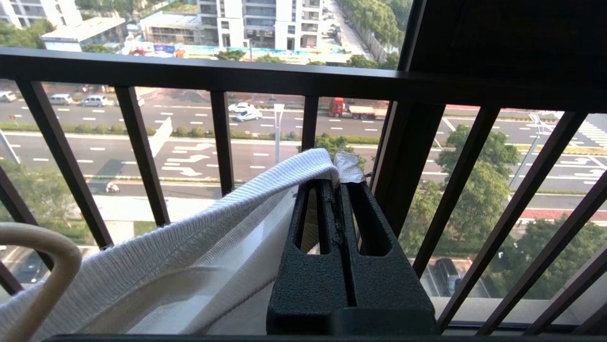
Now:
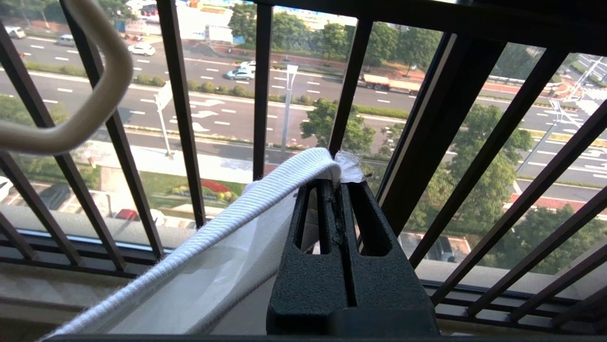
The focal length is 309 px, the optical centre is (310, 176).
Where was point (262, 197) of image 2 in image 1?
moved
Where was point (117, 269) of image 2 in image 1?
hidden
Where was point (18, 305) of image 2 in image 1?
out of view
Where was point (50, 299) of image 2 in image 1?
out of view
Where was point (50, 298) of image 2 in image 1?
out of view
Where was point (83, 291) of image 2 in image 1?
out of view
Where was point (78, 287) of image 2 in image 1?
out of view
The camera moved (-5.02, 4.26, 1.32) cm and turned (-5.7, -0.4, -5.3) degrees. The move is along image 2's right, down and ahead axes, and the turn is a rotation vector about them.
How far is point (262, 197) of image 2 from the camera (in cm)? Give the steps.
Same point in image 1: it moved, so can't triangulate
Depth by eye: about 12.3 cm
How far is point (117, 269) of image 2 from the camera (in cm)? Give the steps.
Same point in image 1: hidden, so can't triangulate
Depth by eye: about 71.9 cm
